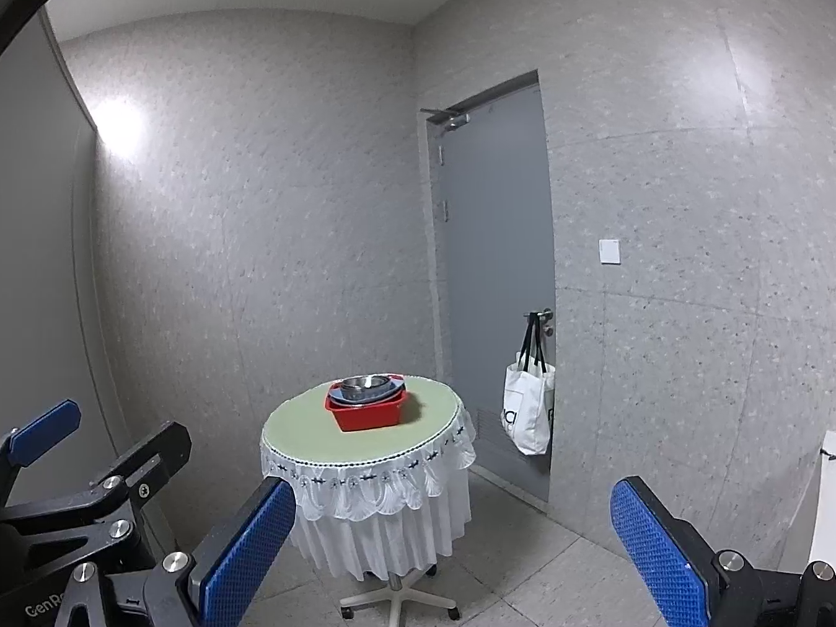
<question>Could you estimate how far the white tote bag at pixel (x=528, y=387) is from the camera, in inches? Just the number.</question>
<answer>59.9</answer>
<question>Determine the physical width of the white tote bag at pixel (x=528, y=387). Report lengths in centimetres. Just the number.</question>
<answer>20.5</answer>
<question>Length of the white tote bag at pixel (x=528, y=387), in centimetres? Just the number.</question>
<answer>58.5</answer>
